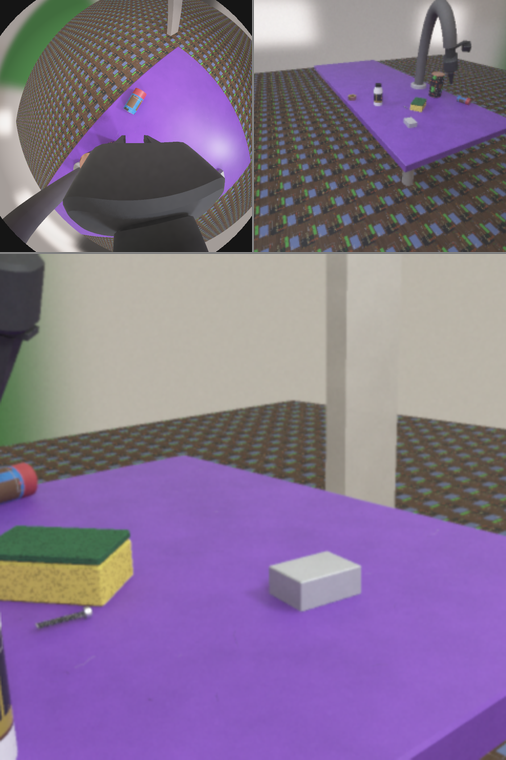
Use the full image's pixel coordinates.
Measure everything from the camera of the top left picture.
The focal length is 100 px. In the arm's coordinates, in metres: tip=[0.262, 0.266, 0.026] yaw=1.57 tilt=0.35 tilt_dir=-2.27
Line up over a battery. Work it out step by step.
Battery: at (135, 100)
Going straight down, the gripper lands at: (141, 131)
Error right in the image ≈ -0.012 m
Error up in the image ≈ 0.075 m
Image right, in the arm's axes = (cos(yaw), sin(yaw)) = (cos(1.57), sin(1.57)) = (0.001, 1.000)
Image up, in the arm's axes = (-sin(yaw), cos(yaw)) = (-1.000, 0.001)
Move = error right · image right + error up · image up = -0.012 · (0.001, 1.000) + 0.075 · (-1.000, 0.001) = (-0.075, -0.012) m
Target = tip + move = (0.262, 0.266) + (-0.075, -0.012) = (0.187, 0.254) m
Distance to move = √((-0.075)² + (-0.012)²) = 0.076 m
Lined up already (within 0.02 m)? 0.076 ≥ 0.02, so no
